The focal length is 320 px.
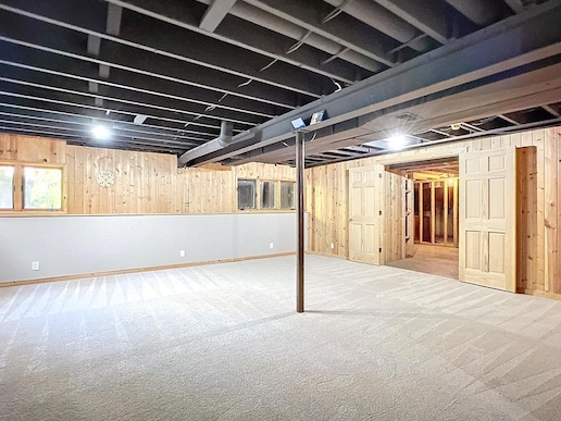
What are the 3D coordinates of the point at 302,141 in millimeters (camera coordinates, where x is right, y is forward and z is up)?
(270, 3804, 836)

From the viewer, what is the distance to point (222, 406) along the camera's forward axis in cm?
197

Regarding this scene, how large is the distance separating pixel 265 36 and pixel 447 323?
3.17 metres

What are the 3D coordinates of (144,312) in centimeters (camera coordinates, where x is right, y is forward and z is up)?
(-155, 367, -116)

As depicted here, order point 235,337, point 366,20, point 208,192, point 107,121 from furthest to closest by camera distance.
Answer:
point 208,192 → point 107,121 → point 235,337 → point 366,20

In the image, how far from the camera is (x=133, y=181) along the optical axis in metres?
6.37

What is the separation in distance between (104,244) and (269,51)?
4787mm

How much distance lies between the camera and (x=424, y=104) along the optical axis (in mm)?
2802

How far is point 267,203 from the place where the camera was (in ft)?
26.6

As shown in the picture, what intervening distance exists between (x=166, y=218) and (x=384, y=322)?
451 cm

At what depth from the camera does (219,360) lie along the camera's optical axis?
2.53 meters

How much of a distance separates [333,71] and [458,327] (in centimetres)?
271

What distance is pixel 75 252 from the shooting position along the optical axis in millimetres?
5334

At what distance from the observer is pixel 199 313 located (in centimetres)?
361

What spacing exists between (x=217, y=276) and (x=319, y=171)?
399 centimetres

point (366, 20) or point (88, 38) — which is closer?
point (366, 20)

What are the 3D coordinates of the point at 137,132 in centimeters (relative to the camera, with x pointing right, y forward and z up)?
(-224, 494, 123)

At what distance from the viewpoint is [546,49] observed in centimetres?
168

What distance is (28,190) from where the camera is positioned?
546 cm

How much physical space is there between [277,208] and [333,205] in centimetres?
145

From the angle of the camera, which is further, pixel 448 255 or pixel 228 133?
pixel 448 255

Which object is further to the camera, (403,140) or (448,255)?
(448,255)

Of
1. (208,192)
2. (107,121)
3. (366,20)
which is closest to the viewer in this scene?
(366,20)
